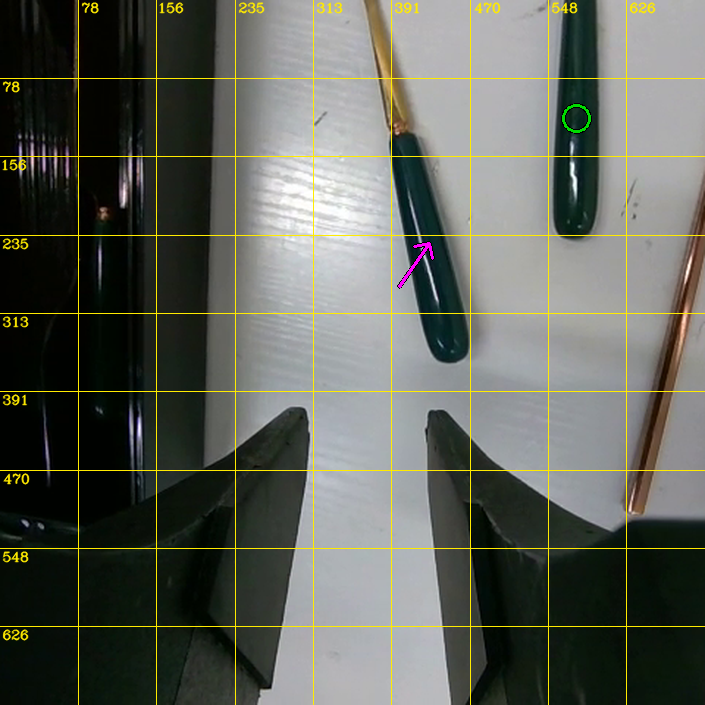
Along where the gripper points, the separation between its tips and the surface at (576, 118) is 10.3 cm.
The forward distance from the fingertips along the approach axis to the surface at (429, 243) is 8.1 cm.
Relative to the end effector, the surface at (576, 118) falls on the right.
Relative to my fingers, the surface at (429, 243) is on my right.
